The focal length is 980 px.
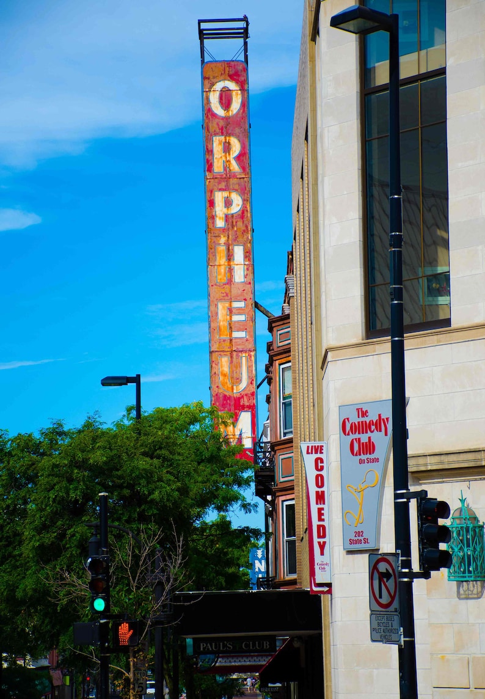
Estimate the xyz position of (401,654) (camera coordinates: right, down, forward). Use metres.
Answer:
(1.95, 3.74, 12.09)

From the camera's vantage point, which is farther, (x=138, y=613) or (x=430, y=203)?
(x=138, y=613)

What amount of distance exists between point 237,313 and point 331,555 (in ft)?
109

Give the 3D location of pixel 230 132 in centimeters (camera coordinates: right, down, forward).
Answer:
(-65, -1186, 5394)

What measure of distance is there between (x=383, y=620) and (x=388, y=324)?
744 centimetres

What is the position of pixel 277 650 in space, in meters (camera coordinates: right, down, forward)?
(1.09, 9.54, 31.22)

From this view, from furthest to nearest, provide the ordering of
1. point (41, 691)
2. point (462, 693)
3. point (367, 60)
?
point (41, 691) > point (367, 60) > point (462, 693)

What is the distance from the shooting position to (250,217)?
52.8 m

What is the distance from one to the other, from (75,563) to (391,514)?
13113mm

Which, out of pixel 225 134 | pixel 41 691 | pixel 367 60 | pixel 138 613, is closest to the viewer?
pixel 367 60

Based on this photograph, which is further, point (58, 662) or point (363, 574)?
point (58, 662)

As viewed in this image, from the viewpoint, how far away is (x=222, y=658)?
113 feet

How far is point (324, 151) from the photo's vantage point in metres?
19.8

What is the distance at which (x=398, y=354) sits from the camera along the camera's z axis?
12.7m

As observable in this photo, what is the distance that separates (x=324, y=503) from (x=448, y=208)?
6.29m

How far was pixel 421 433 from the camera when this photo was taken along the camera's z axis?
17750mm

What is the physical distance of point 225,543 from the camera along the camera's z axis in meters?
39.2

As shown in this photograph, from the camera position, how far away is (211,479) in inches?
1516

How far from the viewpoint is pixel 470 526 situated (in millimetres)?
16578

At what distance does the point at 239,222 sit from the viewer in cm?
5275

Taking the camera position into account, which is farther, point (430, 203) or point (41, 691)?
point (41, 691)

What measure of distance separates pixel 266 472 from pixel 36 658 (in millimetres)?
12452

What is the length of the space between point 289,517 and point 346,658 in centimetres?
1986
